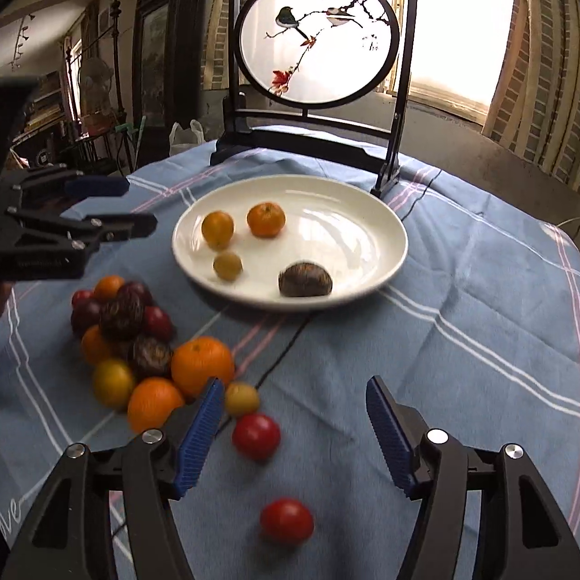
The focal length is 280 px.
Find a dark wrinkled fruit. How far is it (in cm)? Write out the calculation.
Pixel: (303, 280)
Opposite edges: (278, 279), (331, 279)
Apparent size = 331 - 278 = 53 px
Real size ≈ 4.5 cm
Depth = focal length · real size / apparent size = 280 · 4.5 / 53 = 23.8 cm
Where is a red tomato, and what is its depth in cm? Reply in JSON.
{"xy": [255, 436], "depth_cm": 15.2}
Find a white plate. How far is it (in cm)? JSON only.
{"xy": [338, 226], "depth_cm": 33.3}
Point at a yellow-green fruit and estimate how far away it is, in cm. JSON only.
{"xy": [240, 397], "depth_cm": 17.1}
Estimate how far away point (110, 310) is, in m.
0.180
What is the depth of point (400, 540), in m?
0.123
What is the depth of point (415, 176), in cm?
48.8
